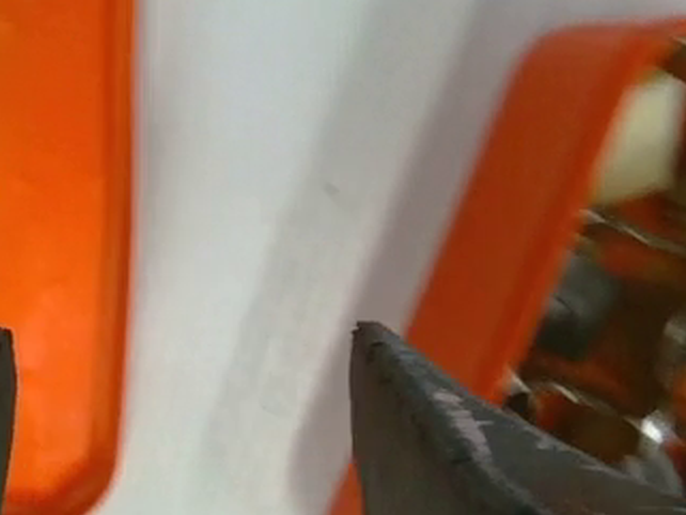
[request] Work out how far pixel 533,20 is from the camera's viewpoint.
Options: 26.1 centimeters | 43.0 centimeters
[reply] 26.1 centimeters
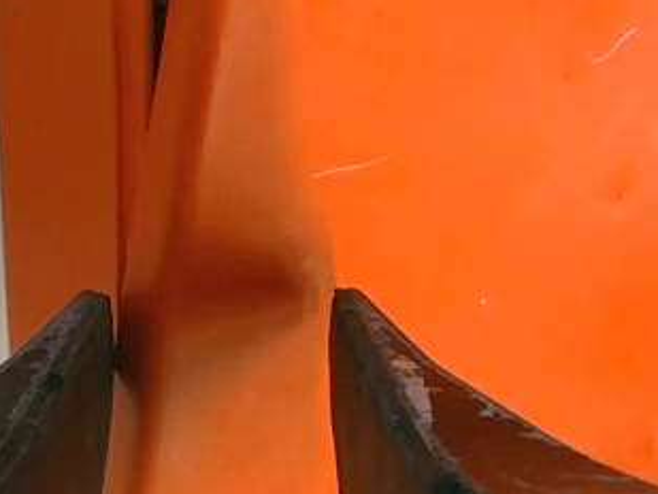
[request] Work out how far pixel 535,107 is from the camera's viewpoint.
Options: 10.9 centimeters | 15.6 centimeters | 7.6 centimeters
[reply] 15.6 centimeters
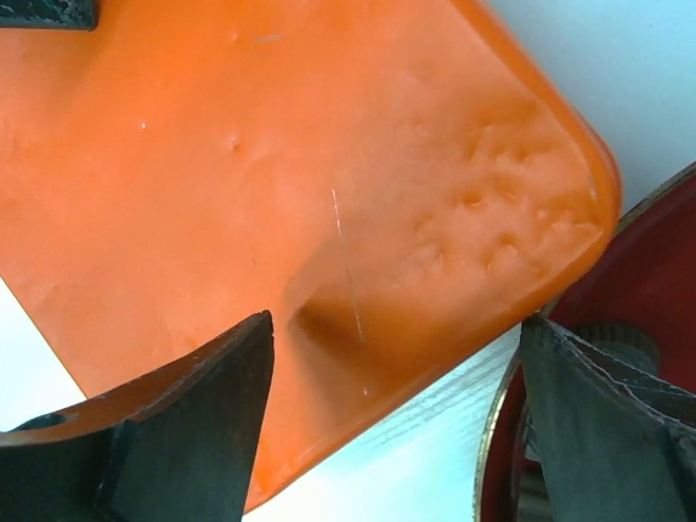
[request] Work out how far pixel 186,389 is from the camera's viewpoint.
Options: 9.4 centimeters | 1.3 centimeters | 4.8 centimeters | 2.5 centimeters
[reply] 9.4 centimeters
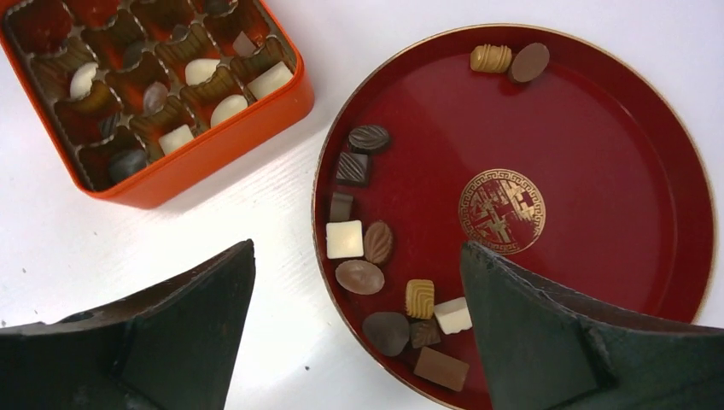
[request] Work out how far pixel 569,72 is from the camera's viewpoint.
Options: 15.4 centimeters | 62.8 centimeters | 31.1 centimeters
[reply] 31.1 centimeters
